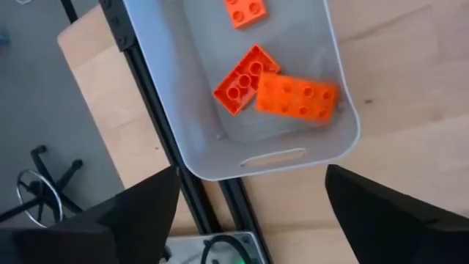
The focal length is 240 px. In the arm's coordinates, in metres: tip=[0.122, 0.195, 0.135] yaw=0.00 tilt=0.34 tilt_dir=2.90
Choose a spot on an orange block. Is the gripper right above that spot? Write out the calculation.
Orange block: at (295, 97)
Going straight down, the gripper lands at: (292, 117)
Gap right in the image ≈ 0.005 m
Gap up in the image ≈ 0.023 m
Image right, in the arm's axes = (cos(yaw), sin(yaw)) = (cos(0.00), sin(0.00)) = (1.000, 0.000)
Image up, in the arm's axes = (-sin(yaw), cos(yaw)) = (0.000, 1.000)
Move = gap right × image right + gap up × image up = 0.005 × (1.000, 0.000) + 0.023 × (0.000, 1.000) = (0.005, 0.023) m
New position = tip + move = (0.122, 0.195) + (0.005, 0.023) = (0.127, 0.218) m
Length of the move = √(0.005² + 0.023²) = 0.024 m
Lined up (within 0.02 m)? 0.024 ≥ 0.02, so no
